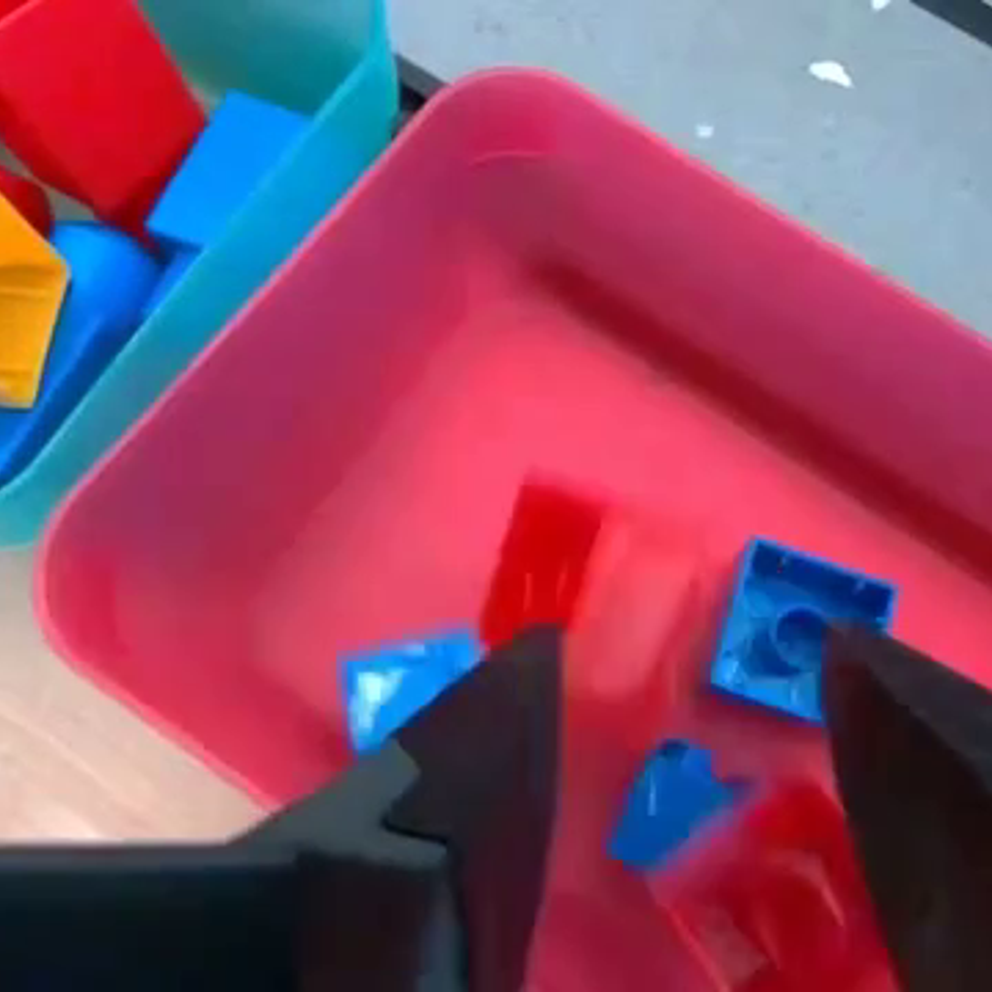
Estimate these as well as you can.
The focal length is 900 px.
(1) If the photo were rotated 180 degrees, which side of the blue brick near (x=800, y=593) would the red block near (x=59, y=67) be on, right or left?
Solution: Right.
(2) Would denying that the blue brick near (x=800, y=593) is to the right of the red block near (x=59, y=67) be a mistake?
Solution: Yes.
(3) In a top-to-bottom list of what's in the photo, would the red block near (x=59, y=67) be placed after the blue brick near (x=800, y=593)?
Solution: No.
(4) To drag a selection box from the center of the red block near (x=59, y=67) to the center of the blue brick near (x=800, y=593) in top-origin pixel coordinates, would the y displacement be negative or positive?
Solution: Positive.
